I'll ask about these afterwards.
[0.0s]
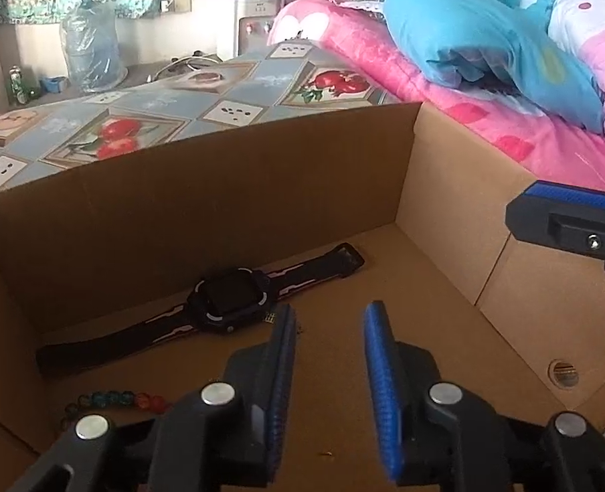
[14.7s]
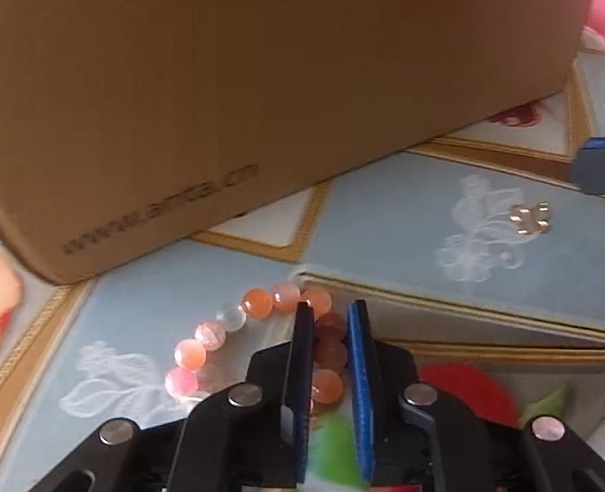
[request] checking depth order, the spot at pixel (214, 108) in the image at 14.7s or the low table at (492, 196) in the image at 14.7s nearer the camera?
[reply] spot at pixel (214, 108) in the image at 14.7s
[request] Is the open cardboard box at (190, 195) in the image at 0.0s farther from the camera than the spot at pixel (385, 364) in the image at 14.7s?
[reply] yes
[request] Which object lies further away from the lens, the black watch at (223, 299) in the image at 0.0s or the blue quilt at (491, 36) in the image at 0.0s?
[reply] blue quilt
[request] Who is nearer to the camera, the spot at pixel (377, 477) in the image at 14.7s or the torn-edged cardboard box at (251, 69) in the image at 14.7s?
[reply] spot at pixel (377, 477) in the image at 14.7s
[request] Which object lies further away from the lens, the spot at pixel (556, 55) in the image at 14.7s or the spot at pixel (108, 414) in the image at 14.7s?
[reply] spot at pixel (556, 55) in the image at 14.7s
